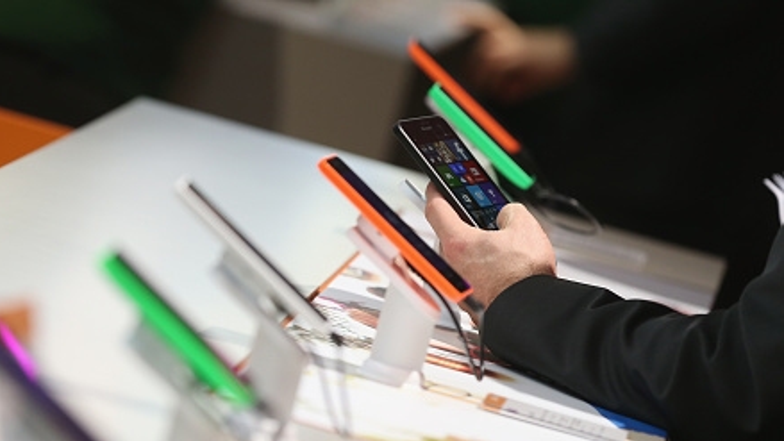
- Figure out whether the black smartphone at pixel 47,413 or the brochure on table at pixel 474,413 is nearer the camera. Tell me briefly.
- The black smartphone, I think.
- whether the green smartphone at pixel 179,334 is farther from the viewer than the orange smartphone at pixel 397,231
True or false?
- false
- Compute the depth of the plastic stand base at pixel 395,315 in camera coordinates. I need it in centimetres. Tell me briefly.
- Somewhere near 173cm.
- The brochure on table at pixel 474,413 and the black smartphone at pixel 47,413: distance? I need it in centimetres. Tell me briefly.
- 58cm or so.
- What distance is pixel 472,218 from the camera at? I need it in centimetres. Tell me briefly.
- 189cm.
